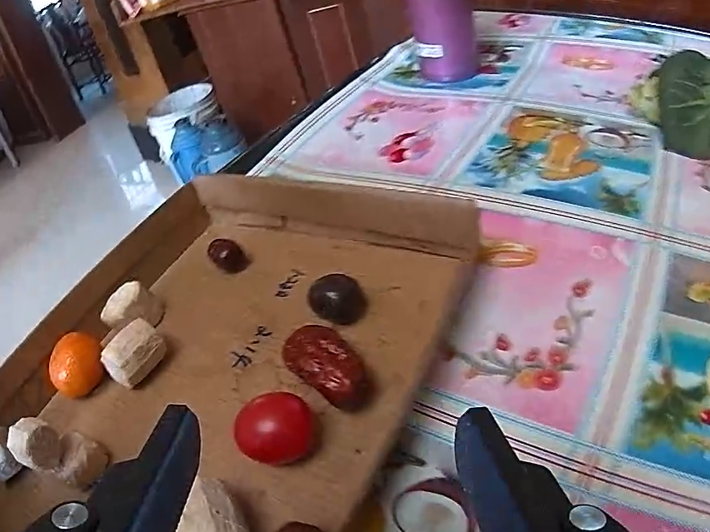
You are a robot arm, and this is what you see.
camera frame is x forward, y left, z up. where is the red date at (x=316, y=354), in mm?
=> (218, 4, -31)
